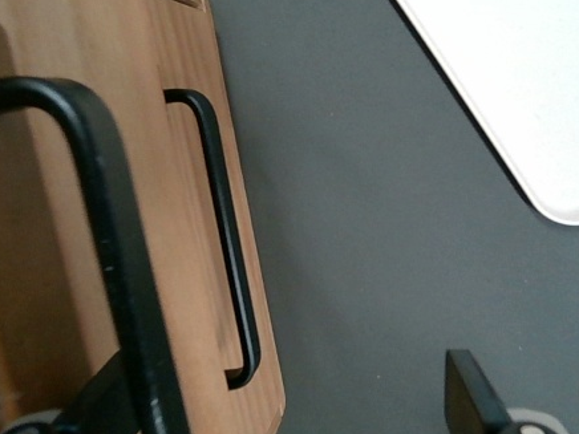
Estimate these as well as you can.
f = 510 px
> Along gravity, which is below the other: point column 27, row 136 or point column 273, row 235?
point column 273, row 235
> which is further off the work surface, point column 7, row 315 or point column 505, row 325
point column 7, row 315
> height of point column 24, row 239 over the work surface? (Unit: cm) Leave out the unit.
27.3
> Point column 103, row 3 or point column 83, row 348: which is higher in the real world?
point column 83, row 348
